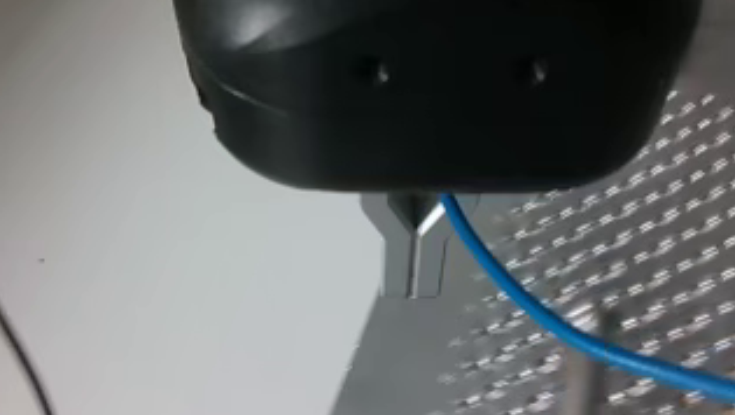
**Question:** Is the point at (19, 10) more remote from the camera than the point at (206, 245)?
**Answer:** yep

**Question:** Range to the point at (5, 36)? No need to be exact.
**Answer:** 63 cm

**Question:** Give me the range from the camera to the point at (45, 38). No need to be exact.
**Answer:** 61 cm

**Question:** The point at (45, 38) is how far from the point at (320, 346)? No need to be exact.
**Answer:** 41 cm

